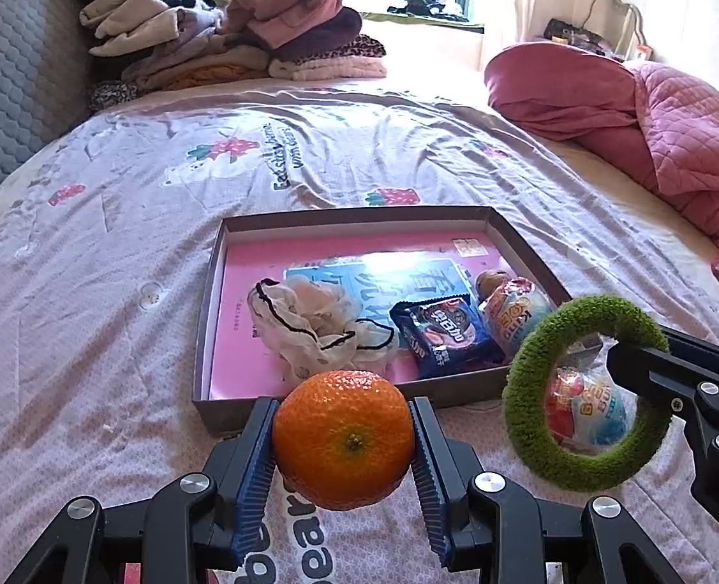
Input: Looking at this photo, what's the depth of the dark blue snack packet at <446, 338>?
Output: about 27.5 cm
Input: How much distance lies between the shallow cardboard box at <224, 258> and the white scrunchie at <302, 326>, point to point?
Output: about 17.8 cm
Input: how far the dark blue snack packet at <446, 338> from the surface at <214, 192>
Output: about 35.4 cm
Input: Give an estimate of the distance between the orange mandarin at <344, 438> and the blue booklet at <404, 280>.
Output: about 27.8 cm
Input: Compute the depth of the blue booklet at <404, 280> in camera coordinates.
Output: about 36.2 cm
Input: Using depth, how far is the surface at <458, 491> from the surface at <665, 428>?
Output: about 7.9 cm
Input: Is the shallow cardboard box at <224, 258> less than 20 cm from the camera?
Output: no
